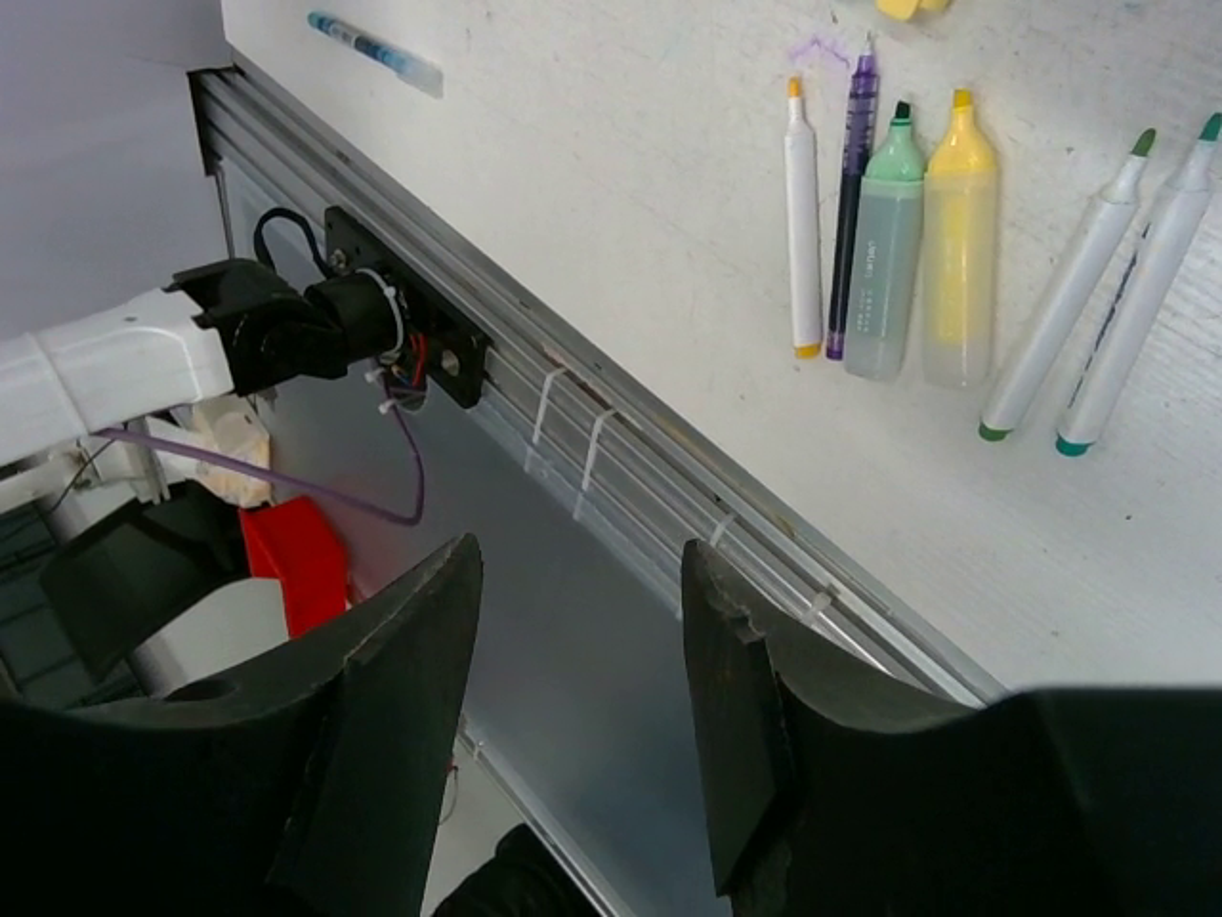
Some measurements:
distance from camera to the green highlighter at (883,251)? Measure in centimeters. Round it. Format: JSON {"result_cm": 28}
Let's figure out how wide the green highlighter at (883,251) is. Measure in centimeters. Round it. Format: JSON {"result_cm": 2}
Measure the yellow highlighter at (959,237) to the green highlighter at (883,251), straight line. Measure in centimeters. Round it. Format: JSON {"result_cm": 3}
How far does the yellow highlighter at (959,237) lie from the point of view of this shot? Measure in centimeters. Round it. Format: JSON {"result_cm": 26}
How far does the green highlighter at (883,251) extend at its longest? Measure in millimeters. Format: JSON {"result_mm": 103}
